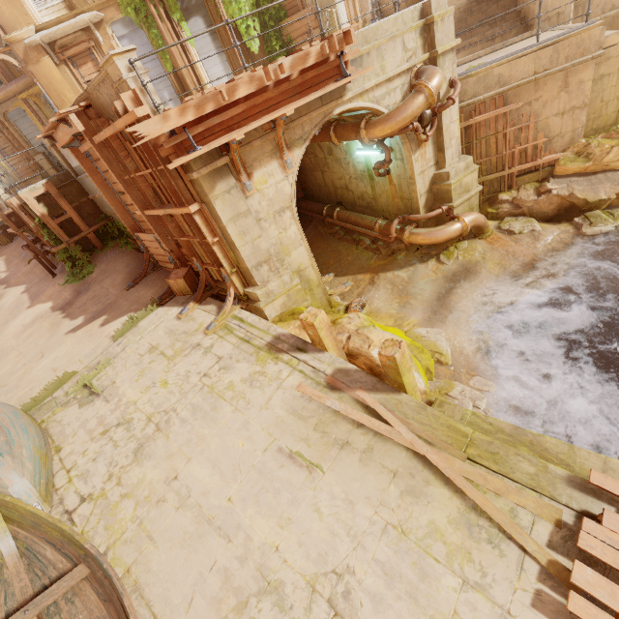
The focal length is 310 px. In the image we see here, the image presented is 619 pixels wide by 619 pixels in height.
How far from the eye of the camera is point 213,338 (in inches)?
305

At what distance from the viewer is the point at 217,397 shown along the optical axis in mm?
6527

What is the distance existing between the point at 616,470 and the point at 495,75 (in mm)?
9968

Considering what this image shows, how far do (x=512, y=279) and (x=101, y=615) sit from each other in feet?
37.2

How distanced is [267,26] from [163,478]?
1886 centimetres

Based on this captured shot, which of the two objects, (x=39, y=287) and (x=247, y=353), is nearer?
(x=247, y=353)

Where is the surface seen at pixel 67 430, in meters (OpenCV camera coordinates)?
(-5.29, 2.65, 6.76)

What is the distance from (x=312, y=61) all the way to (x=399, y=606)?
8871mm

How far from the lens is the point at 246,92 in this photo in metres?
5.74

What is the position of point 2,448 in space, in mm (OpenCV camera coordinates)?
(-5430, 2454, 5473)

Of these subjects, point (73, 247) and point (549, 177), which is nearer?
point (549, 177)

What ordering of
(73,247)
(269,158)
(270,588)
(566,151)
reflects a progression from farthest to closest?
(73,247), (566,151), (269,158), (270,588)

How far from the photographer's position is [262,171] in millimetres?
7180

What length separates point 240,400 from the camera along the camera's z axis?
6.34 metres

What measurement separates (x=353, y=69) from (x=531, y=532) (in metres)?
9.10

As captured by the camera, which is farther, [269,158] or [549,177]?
[549,177]

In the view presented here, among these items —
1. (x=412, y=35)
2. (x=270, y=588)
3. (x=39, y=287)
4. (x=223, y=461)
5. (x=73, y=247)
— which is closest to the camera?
(x=270, y=588)

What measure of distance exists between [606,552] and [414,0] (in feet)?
65.7

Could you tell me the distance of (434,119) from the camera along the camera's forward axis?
337 inches

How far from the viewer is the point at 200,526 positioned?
4879 millimetres

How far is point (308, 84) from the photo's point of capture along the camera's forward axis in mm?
6711

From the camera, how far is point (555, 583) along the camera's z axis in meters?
3.68

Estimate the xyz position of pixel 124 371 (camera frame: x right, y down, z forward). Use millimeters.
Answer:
(-4577, 1542, 7648)
